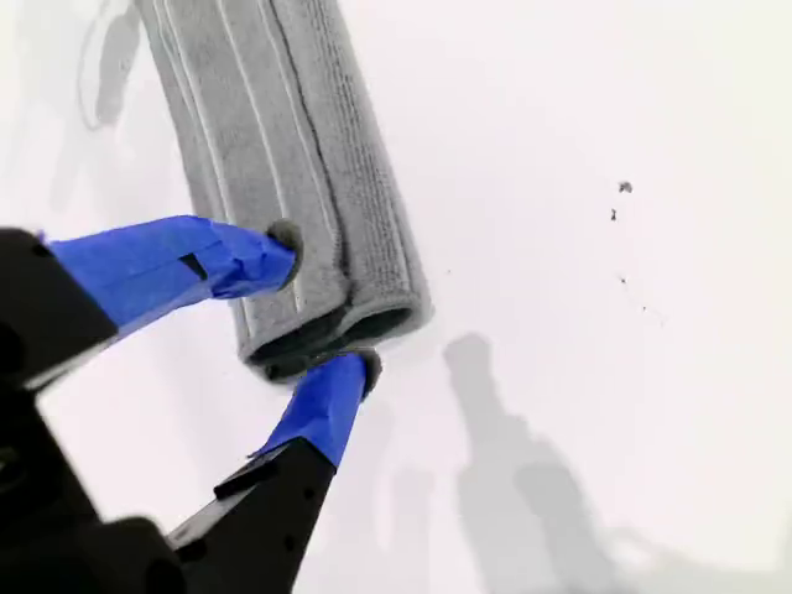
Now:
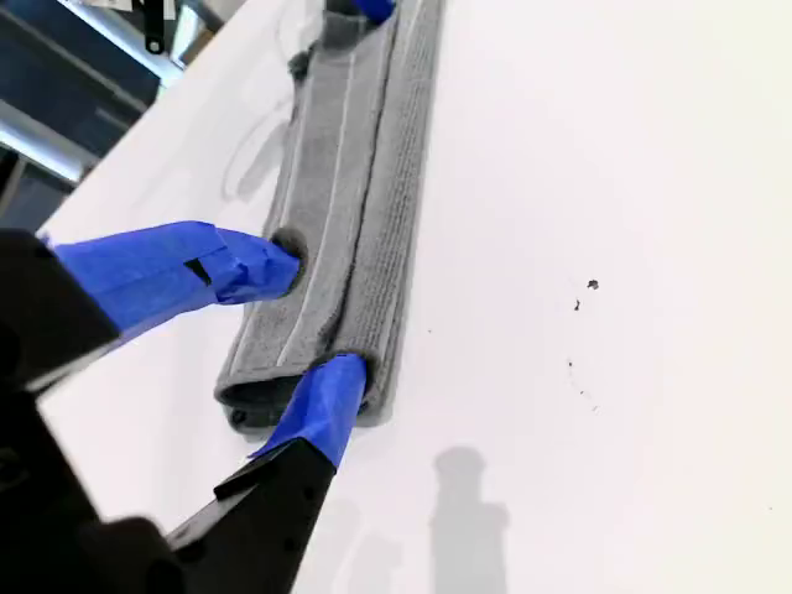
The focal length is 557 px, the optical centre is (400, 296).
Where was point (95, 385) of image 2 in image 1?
[132, 396]
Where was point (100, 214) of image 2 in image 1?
[53, 210]
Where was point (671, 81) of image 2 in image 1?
out of view
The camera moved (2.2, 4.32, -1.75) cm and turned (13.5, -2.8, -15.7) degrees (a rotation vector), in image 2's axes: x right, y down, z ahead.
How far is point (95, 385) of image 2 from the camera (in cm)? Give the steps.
Match in image 1: (132, 396)
Lens distortion: small
With the camera's turn undone = (132, 396) rotated by (-13.5, 2.8, 15.7) degrees = (115, 456)
Parallax in y = 456 − 385 = 71 px
Pixels from centre = 456 − 296 = 160 px
Depth = (focal length × move down − pixels from centre × move ahead) ÷ parallax = (557 × 4.32 − 160 × (-1.75)) ÷ 71 = (2406.24 − (-280)) ÷ 71 = 2686.24 ÷ 71 = 37.8 cm
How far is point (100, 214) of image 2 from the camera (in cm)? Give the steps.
Match in image 1: (53, 210)
Lens distortion: small
With the camera's turn undone = (53, 210) rotated by (-13.5, 2.8, 15.7) degrees = (115, 259)
Parallax in y = 259 − 214 = 45 px
Pixels from centre = 259 − 296 = -37 px
Depth = (focal length × move down − pixels from centre × move ahead) ÷ parallax = (557 × 4.32 − (-37) × (-1.75)) ÷ 45 = (2406.24 − 64.75) ÷ 45 = 2341.49 ÷ 45 = 52.0 cm
